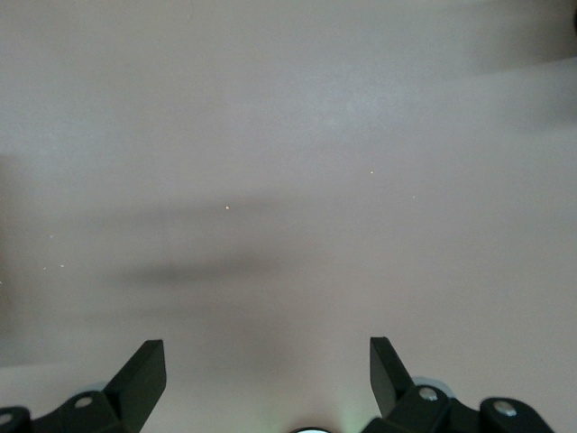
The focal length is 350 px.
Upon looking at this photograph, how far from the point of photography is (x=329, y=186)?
0.580 metres

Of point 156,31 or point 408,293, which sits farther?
point 408,293

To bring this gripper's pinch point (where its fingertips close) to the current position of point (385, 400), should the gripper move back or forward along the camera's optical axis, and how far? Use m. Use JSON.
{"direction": "back", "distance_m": 0.033}

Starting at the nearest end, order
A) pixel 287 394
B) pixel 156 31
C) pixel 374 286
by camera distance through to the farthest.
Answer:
1. pixel 156 31
2. pixel 374 286
3. pixel 287 394

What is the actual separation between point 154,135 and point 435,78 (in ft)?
1.503

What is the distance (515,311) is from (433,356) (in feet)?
0.546

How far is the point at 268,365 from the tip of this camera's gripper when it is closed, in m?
0.531

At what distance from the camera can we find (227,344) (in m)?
0.640

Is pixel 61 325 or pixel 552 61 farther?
pixel 61 325

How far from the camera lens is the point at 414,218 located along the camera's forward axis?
1.932 ft

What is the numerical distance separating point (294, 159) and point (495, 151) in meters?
0.328

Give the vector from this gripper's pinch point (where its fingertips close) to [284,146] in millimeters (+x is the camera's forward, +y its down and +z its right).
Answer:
(404, -176, 1)

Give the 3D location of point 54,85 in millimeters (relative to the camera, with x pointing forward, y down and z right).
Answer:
(552, -212, -377)

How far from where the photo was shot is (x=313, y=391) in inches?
25.91

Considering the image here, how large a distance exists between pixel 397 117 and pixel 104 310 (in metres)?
0.611

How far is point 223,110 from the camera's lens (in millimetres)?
557

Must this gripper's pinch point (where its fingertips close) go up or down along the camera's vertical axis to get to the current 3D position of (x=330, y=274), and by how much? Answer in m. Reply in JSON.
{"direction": "down", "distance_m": 0.039}

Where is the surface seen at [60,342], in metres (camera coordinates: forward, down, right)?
(0.644, 0.232, -0.428)

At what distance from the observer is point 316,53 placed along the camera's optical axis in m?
0.538

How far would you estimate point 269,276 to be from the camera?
61.2 centimetres

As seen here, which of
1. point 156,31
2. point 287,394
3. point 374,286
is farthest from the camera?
point 287,394

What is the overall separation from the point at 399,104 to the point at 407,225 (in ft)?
0.651

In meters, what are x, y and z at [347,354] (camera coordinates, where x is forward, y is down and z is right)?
(0.641, 0.251, 0.105)

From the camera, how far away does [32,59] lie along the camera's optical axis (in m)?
0.544

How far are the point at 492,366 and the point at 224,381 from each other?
0.503 meters

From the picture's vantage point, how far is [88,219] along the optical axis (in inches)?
23.44

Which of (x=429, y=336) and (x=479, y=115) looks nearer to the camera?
(x=479, y=115)
